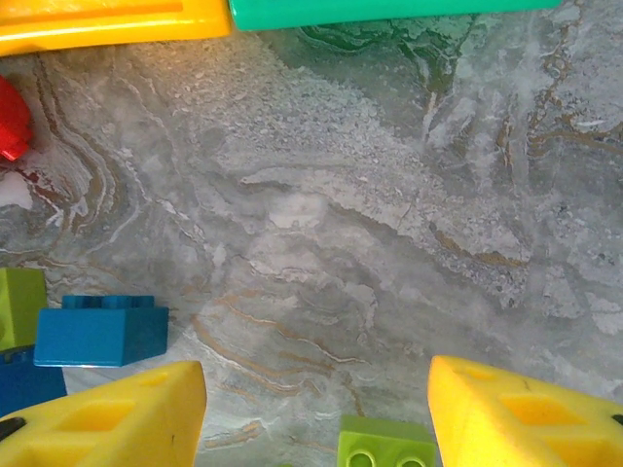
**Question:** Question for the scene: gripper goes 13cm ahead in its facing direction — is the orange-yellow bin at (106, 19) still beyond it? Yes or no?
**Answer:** no

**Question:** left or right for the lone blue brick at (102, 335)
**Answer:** Hmm, left.

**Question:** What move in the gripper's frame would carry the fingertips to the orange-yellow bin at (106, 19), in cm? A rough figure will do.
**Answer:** Move the gripper 8cm to the left, 8cm up and 10cm forward.

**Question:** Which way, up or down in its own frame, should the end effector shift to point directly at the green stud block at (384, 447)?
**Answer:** In the tool frame, the vertical direction toward the green stud block at (384, 447) is down.

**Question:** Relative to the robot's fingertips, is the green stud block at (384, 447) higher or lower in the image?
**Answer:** In the image, the green stud block at (384, 447) appears lower than the robot's fingertips.

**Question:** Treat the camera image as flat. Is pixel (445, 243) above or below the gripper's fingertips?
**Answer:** In the camera image, pixel (445, 243) is above the gripper's fingertips.

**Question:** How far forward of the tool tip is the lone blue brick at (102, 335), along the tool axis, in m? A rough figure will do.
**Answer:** 0.03m or so.

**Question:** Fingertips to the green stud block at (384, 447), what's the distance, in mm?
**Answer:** Looks like 50mm.

